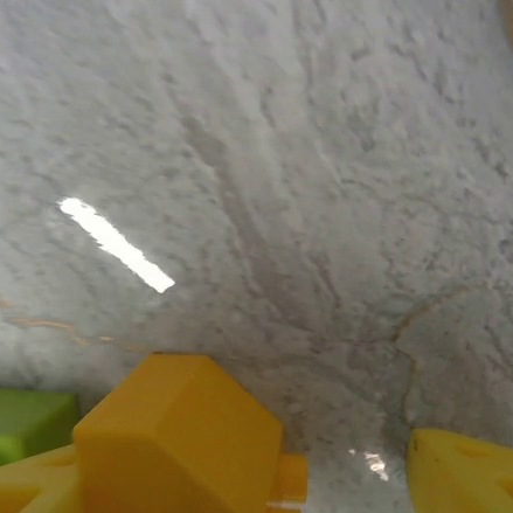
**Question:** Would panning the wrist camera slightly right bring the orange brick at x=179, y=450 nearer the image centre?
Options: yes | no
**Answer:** no

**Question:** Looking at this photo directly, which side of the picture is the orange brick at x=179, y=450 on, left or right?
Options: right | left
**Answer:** left

